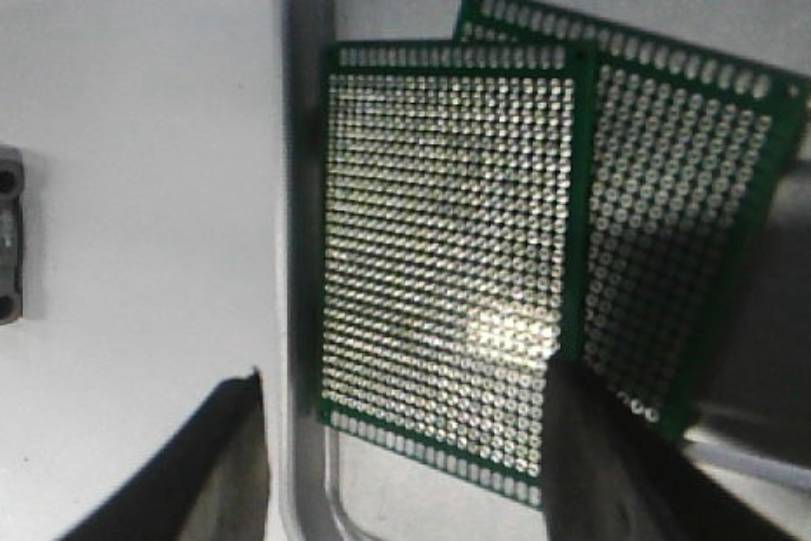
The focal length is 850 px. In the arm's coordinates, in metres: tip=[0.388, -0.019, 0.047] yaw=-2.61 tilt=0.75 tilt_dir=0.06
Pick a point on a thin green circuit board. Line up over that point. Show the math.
Thin green circuit board: at (458, 145)
Going straight down, the gripper lands at: (558, 376)
Gap right in the image ~ -0.019 m
Gap up in the image ~ 0.041 m
Image right, in the arm's axes = (cos(yaw), sin(yaw)) = (cos(-2.61), sin(-2.61)) = (-0.862, -0.507)
Image up, in the arm's axes = (-sin(yaw), cos(yaw)) = (0.507, -0.862)
Move = gap right * image right + gap up * image up = -0.019 * (-0.862, -0.507) + 0.041 * (0.507, -0.862) = (0.037, -0.026) m
Goal = tip + move = (0.388, -0.019) + (0.037, -0.026) = (0.425, -0.045) m
Length of the move = sqrt(0.037**2 + (-0.026)**2) = 0.045 m
Lined up before moving (within 0.02 m)? 0.045 >= 0.02, so no
